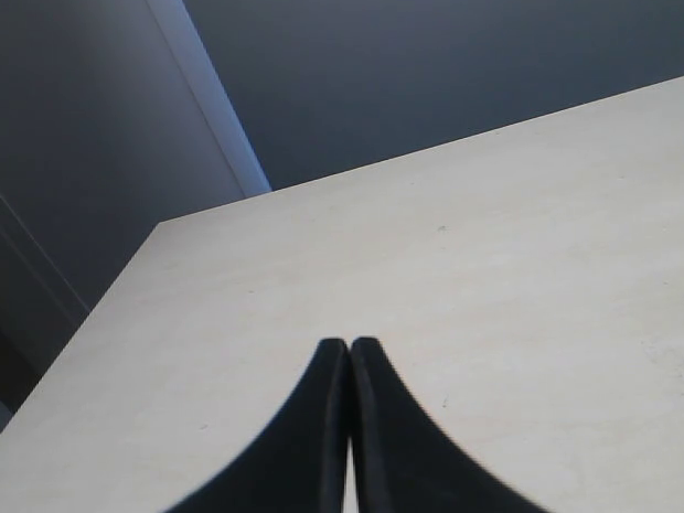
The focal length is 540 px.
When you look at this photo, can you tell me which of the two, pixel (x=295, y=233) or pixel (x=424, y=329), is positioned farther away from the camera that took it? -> Pixel (x=295, y=233).
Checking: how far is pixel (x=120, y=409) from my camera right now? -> 46 cm.
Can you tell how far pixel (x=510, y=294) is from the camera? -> 41 cm.
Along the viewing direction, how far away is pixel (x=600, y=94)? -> 92 cm.
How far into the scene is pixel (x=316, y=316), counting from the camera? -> 48 cm.
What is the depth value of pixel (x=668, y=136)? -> 52 cm.
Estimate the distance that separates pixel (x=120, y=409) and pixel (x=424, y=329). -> 26 cm.
